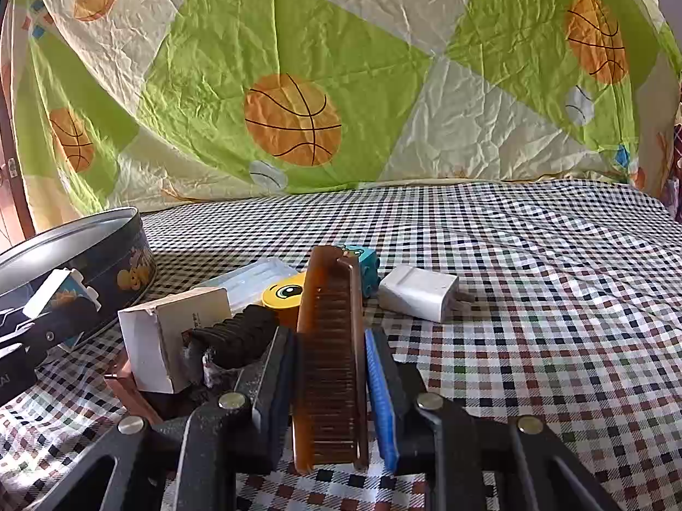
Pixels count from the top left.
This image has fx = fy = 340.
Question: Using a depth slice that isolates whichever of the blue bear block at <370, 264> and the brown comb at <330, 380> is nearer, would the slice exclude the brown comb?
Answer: No

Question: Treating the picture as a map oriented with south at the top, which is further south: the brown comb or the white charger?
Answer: The white charger

